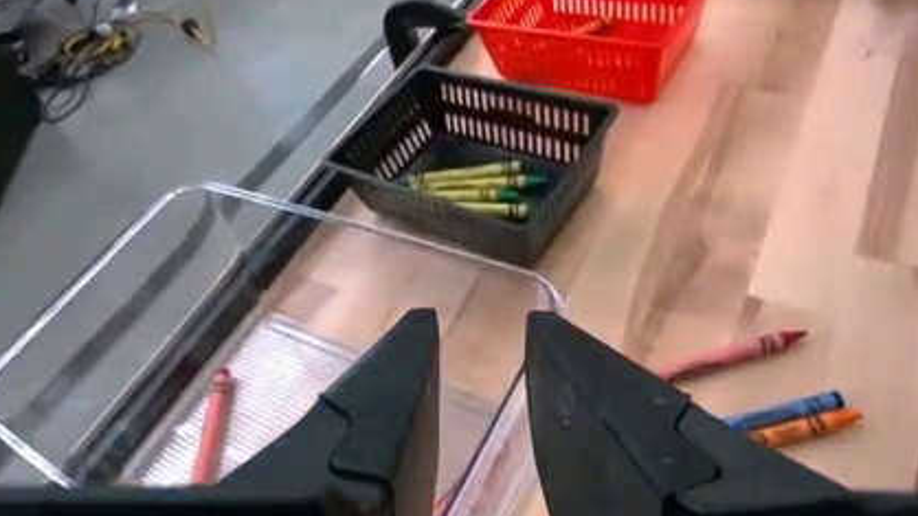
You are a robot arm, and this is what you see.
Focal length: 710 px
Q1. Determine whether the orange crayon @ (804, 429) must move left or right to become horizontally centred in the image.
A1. left

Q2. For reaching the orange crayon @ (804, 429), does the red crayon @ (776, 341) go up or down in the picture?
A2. down

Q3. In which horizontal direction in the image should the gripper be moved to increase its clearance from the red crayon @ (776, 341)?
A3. left

